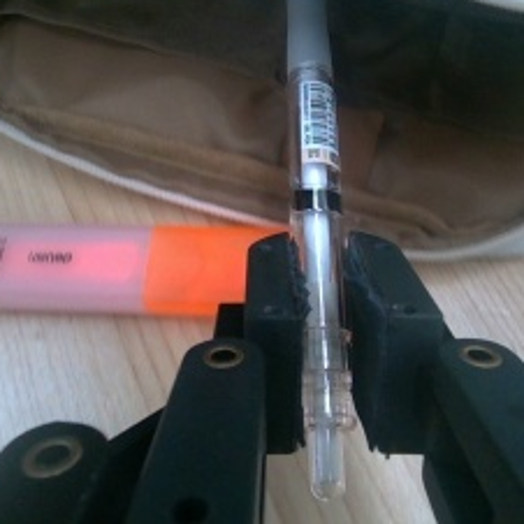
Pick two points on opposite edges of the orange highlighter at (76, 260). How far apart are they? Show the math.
True span ≈ 2.3 cm
Edge pixels: (76, 227), (76, 311)
Apparent span = 311 - 227 = 84 px
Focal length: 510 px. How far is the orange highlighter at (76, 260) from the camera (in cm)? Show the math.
Distance from the camera = focal length × true span / apparent span = 510 × 2.3 / 84 = 14.0 cm
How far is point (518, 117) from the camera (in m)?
0.14
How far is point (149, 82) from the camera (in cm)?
16.4
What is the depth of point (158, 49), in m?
0.17
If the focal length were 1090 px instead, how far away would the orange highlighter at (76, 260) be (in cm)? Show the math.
Distance from the camera = focal length × true span / apparent span = 1090 × 2.3 / 84 = 29.8 cm
